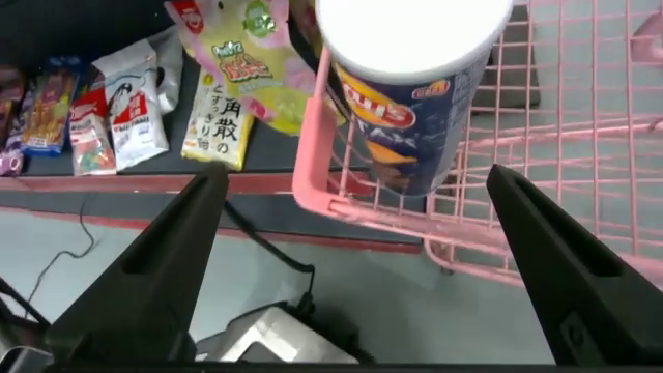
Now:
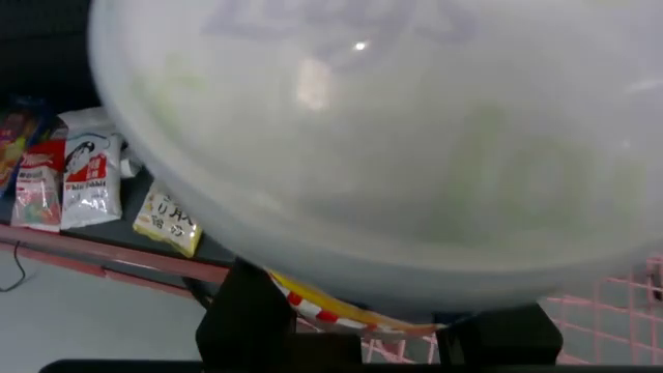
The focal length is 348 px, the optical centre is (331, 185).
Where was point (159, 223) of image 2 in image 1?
[204, 144]
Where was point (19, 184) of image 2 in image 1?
[73, 137]
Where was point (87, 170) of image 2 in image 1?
[130, 110]
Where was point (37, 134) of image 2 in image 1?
[77, 90]
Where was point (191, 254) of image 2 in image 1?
[240, 168]
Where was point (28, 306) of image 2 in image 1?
[103, 265]
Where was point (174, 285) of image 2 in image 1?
[227, 227]
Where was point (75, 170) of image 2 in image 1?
[118, 112]
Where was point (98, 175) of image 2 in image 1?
[141, 112]
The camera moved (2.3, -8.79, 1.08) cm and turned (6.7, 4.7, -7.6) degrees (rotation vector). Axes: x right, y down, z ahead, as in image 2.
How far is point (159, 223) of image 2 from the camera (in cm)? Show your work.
Same point in image 1: (204, 144)
Lens distortion: small
Corrected for the turn = (204, 144) rotated by (-6.7, -4.7, 7.6) degrees = (176, 165)
Shift in y = 165 - 223 = -58 px
Pixels from centre = 165 - 185 = -20 px
Depth = (focal length * move down - pixels from centre * move ahead) / shift = (348 * (-8.79) - (-20) * 1.08) / (-58) = (-3058.92 - (-21.6)) / (-58) = -3037.32 / (-58) = 52.4 cm
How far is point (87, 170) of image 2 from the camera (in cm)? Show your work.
Same point in image 1: (130, 110)
Lens distortion: small
Corrected for the turn = (130, 110) rotated by (-6.7, -4.7, 7.6) degrees = (105, 121)
Shift in y = 121 - 170 = -49 px
Pixels from centre = 121 - 185 = -64 px
Depth = (focal length * move down - pixels from centre * move ahead) / shift = (348 * (-8.79) - (-64) * 1.08) / (-49) = (-3058.92 - (-69.12)) / (-49) = -2989.8 / (-49) = 61.0 cm
